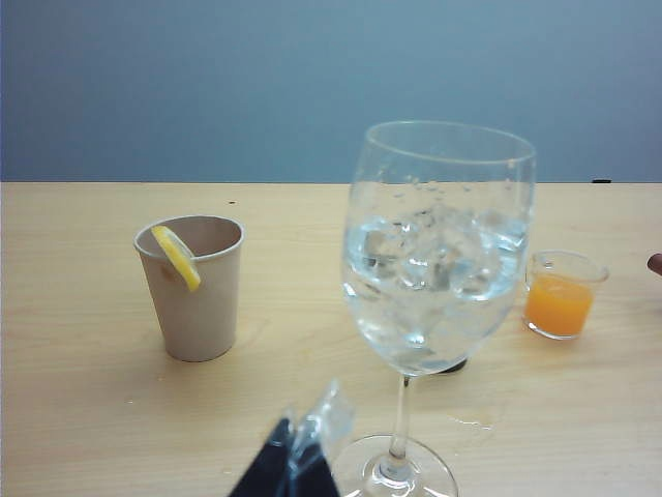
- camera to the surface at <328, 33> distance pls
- Approx. 1.55 m
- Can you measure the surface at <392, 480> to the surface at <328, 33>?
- Approx. 1.53 m
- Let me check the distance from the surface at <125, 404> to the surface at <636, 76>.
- Approx. 2.22 m
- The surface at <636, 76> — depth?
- Approx. 1.89 m
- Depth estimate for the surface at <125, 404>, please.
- Approx. 0.31 m
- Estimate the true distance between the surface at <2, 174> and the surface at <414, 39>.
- Approx. 1.49 m
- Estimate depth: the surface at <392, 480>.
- Approx. 0.27 m
